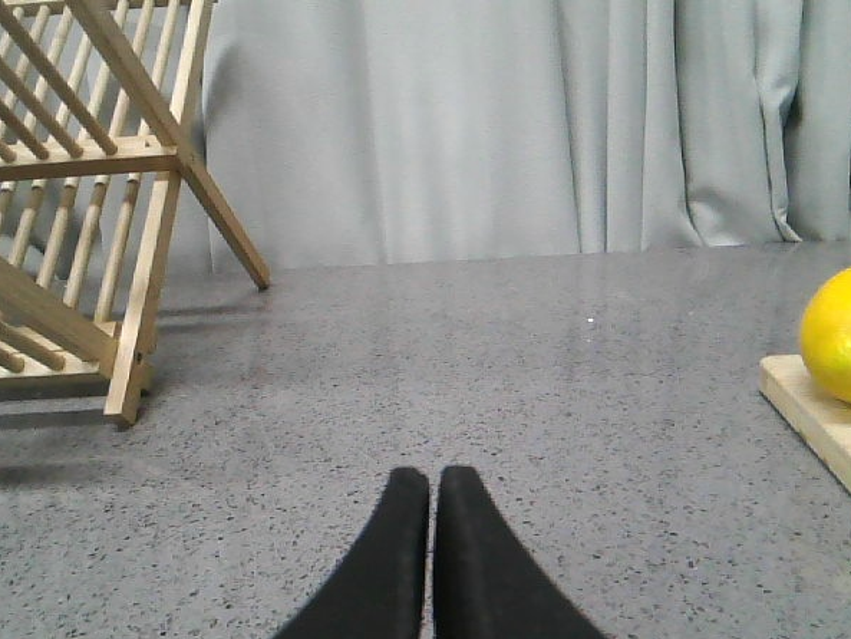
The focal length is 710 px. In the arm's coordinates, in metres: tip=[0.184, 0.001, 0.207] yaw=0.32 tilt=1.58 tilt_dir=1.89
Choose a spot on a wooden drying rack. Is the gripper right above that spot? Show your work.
Wooden drying rack: at (92, 170)
Where the gripper would land: below the picture
Gap right in the picture ~ -0.216 m
Gap up in the picture ~ 0.377 m
Picture right, in the arm's axes = (cos(yaw), sin(yaw)) = (cos(0.32), sin(0.32)) = (0.949, 0.315)
Picture up, in the arm's axes = (-sin(yaw), cos(yaw)) = (-0.315, 0.949)
Move = gap right * picture right + gap up * picture up = -0.216 * (0.949, 0.315) + 0.377 * (-0.315, 0.949) = (-0.324, 0.290) m
Target = tip + move = (0.184, 0.001) + (-0.324, 0.290) = (-0.140, 0.291) m
Length of the move = sqrt((-0.324)**2 + 0.290**2) = 0.435 m
Lined up (within 0.02 m)? 0.435 >= 0.02, so no
